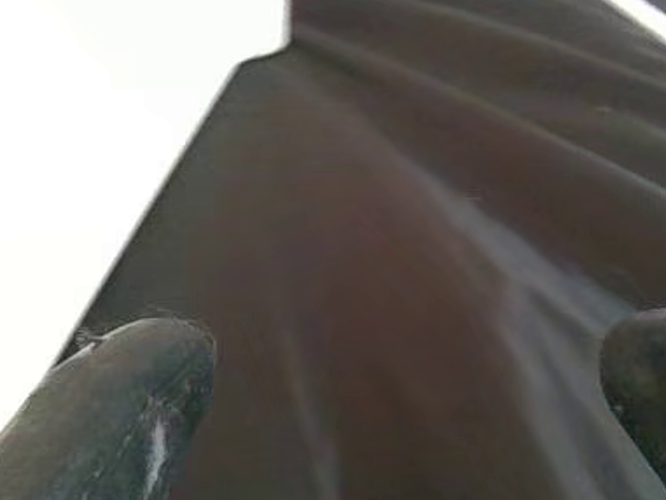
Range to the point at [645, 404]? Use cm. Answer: Approx. 8.7 cm.
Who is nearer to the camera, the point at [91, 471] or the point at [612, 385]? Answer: The point at [91, 471].
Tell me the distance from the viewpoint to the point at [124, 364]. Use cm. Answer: Approx. 7.8 cm.
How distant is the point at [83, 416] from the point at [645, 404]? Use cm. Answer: Approx. 6.6 cm.
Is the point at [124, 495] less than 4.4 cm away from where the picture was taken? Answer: No.
